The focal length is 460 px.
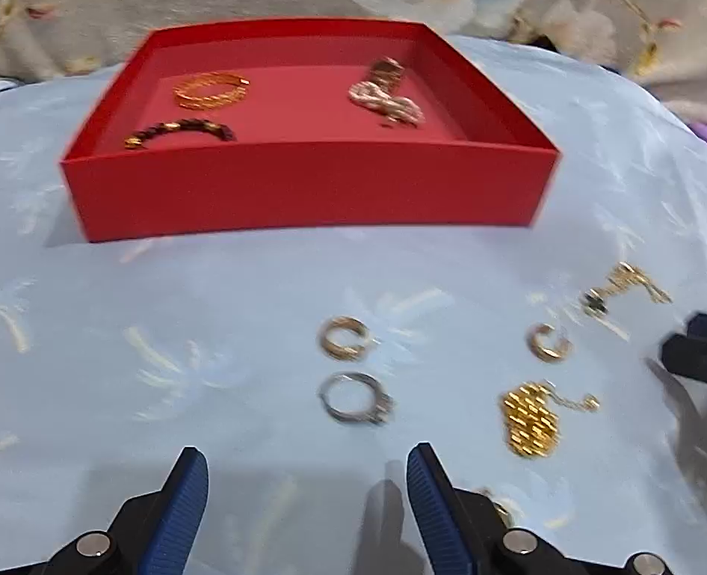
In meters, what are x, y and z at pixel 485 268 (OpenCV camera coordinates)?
(0.062, -0.010, 0.211)

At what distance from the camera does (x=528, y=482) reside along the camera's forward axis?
0.132 m

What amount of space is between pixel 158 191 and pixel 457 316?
14.1cm

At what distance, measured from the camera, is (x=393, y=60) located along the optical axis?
0.356 metres

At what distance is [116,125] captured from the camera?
0.801ft

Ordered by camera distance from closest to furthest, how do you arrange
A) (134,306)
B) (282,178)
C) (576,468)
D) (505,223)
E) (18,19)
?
(576,468) → (134,306) → (282,178) → (505,223) → (18,19)

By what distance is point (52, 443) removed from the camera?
0.122m

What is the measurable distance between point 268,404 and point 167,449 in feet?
0.119

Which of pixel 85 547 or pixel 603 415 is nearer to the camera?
pixel 85 547

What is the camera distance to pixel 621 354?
0.589 feet

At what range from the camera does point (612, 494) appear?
129mm

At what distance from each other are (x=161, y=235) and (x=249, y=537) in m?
0.150

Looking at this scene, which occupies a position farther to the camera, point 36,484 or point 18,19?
point 18,19

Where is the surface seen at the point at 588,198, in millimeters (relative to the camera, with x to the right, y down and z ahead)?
(160, -63, 280)

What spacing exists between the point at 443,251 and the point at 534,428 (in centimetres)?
9.8

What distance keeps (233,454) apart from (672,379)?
0.189m

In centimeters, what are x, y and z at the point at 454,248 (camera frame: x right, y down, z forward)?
(4.9, -1.9, 22.0)

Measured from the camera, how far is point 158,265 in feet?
0.631

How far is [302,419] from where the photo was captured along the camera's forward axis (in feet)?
0.468

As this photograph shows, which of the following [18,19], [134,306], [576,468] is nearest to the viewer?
[576,468]

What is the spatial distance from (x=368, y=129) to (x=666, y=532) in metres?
0.283

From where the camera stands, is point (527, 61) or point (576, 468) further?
point (527, 61)

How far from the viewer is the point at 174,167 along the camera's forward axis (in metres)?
0.184
